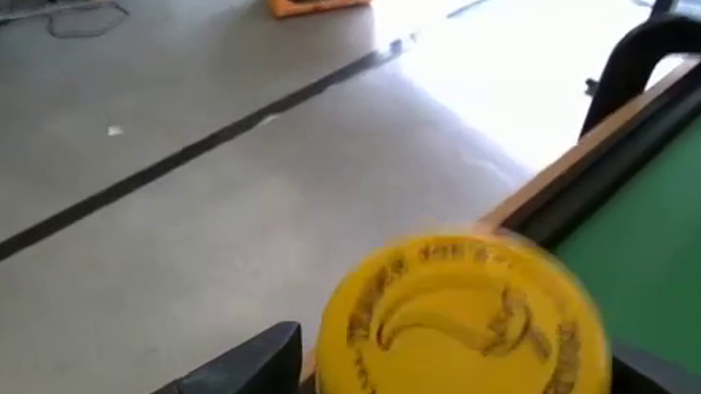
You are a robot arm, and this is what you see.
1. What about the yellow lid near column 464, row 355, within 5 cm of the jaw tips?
Yes.
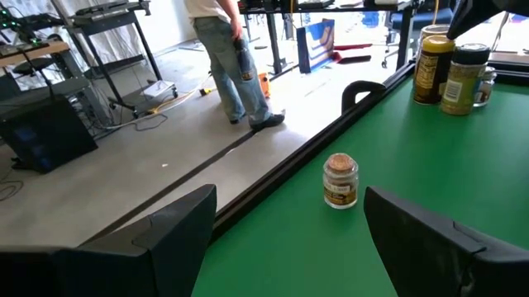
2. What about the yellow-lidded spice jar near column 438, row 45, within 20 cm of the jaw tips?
No.
